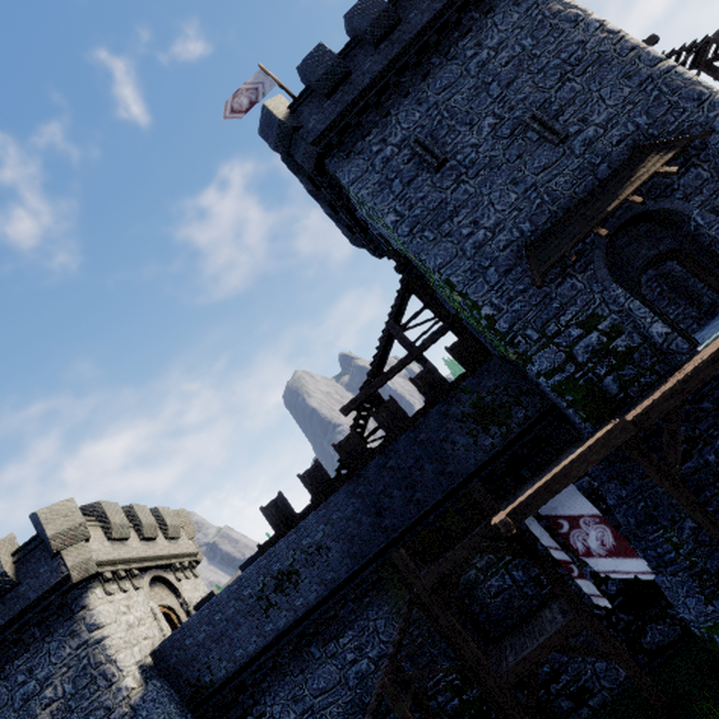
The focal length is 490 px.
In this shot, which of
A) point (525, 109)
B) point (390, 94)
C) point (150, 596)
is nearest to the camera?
point (525, 109)

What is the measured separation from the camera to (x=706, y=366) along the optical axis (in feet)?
37.7

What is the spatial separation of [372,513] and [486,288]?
8911mm

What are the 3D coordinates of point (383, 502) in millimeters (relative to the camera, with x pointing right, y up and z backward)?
(848, -5234, -17681)

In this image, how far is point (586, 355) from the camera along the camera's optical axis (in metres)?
15.0

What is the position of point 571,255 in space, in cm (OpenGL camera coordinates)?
(637, 313, -1484)

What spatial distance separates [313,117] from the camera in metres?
19.0

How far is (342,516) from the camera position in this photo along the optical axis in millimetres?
17933

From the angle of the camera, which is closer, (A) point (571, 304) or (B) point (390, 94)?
(A) point (571, 304)

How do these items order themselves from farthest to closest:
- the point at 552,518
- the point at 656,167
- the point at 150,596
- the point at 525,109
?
the point at 150,596
the point at 525,109
the point at 656,167
the point at 552,518

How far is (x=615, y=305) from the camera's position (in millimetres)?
14985

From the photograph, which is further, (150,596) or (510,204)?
(150,596)

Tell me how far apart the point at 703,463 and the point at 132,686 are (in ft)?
64.5

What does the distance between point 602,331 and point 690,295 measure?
9.69 m

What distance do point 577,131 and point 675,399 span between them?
9632 mm

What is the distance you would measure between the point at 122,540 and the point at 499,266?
767 inches

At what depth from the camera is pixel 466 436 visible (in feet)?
57.4

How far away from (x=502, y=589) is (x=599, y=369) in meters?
8.08

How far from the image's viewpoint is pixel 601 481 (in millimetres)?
14015

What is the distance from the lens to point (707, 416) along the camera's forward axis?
44.1 ft

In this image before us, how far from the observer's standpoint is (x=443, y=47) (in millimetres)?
18088

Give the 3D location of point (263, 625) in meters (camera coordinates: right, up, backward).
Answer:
(-3.56, -9.83, -17.74)
